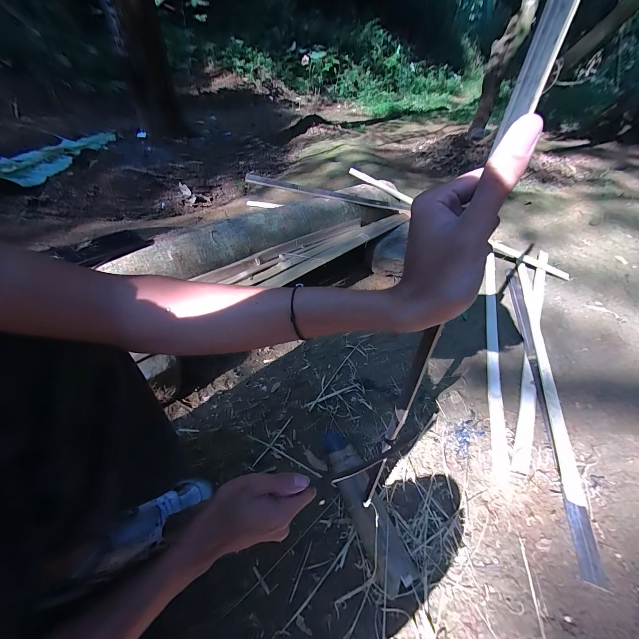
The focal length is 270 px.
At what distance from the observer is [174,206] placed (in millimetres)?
1499

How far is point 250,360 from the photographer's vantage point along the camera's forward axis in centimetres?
75.0

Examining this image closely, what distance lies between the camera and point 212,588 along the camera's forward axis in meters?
0.444

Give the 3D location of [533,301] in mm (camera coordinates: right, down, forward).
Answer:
(710, -59, 903)

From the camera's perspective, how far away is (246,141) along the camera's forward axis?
2270 millimetres

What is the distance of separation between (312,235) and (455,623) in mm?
851

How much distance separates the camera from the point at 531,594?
1.466 feet

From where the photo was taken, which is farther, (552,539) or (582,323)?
(582,323)

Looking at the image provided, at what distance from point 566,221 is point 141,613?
2.012 metres

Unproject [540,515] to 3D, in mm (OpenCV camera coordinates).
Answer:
(424, 376, 522)

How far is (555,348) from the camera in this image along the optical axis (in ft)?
2.588

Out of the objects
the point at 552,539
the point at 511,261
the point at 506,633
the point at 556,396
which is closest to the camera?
the point at 506,633

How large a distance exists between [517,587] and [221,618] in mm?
483

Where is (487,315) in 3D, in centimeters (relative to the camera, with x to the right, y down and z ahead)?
(53.5, -1.3, 86.6)

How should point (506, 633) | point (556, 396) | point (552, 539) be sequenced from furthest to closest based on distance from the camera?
1. point (556, 396)
2. point (552, 539)
3. point (506, 633)

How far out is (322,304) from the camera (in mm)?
210

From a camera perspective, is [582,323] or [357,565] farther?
[582,323]

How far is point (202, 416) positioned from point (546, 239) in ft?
5.199

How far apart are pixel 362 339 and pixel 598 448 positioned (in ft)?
1.893

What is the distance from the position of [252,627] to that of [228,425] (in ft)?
1.070

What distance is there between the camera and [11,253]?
0.188m

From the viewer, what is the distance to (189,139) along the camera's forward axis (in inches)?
81.38

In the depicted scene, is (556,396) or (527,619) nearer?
(527,619)
